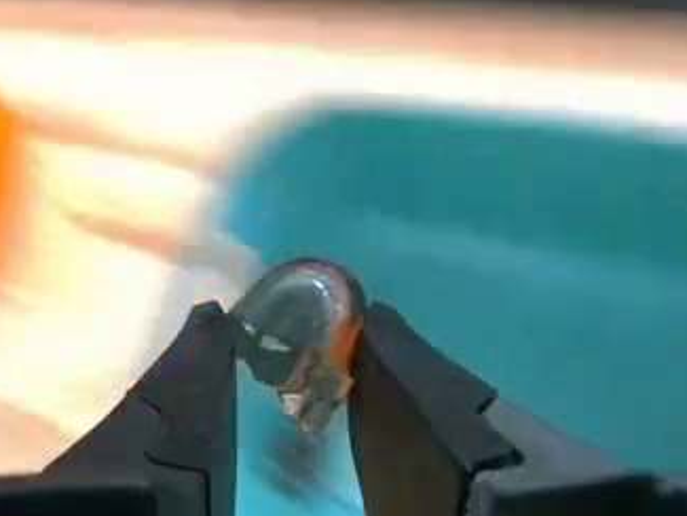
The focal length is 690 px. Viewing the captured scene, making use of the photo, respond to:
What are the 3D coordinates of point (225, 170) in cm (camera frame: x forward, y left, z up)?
(32.2, 5.7, 4.2)

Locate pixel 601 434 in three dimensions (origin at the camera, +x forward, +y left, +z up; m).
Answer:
(0.231, -0.079, -0.055)

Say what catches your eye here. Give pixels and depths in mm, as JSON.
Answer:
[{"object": "small rounded trinket", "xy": [296, 330], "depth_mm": 104}]

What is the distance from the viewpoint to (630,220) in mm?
218

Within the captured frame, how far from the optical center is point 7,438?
317mm

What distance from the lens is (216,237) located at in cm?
31.0

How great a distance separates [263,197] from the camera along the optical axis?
30.3cm

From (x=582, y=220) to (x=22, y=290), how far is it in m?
0.27

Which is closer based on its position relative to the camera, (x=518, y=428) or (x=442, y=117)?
(x=518, y=428)

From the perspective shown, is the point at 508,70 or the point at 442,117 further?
the point at 508,70

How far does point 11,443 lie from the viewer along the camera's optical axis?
31.5 centimetres

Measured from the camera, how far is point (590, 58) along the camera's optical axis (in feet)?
0.91

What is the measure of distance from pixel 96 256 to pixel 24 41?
17.6 cm

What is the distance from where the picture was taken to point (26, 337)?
1.089 feet

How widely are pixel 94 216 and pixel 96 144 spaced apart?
4.4 centimetres

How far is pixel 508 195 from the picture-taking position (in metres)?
0.23

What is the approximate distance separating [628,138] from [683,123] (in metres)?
0.09

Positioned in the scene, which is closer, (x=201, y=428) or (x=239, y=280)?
(x=201, y=428)
